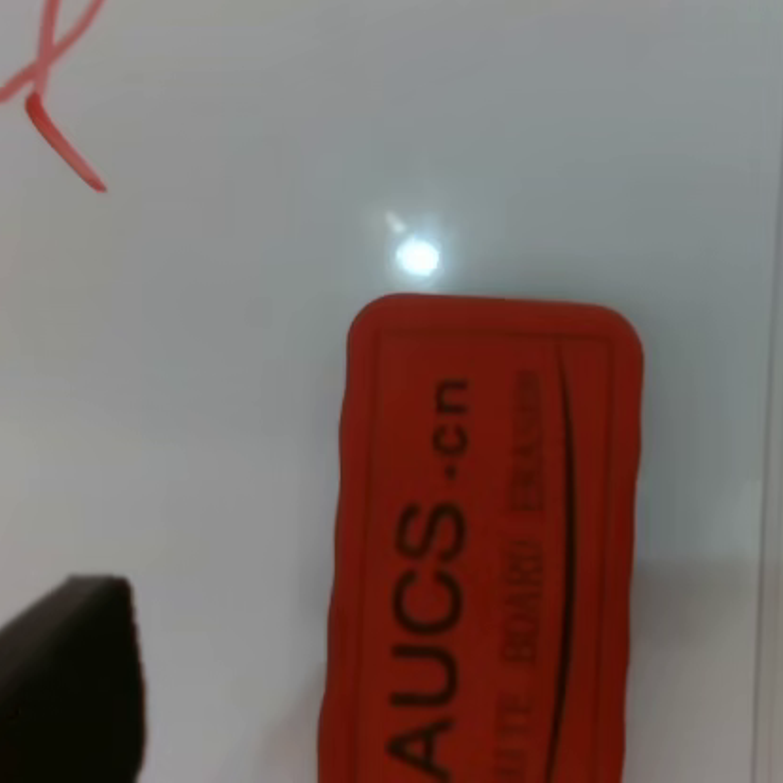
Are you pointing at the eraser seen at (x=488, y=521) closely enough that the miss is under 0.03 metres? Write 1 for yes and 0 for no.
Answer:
0
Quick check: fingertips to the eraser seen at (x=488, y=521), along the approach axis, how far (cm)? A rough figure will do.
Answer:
9
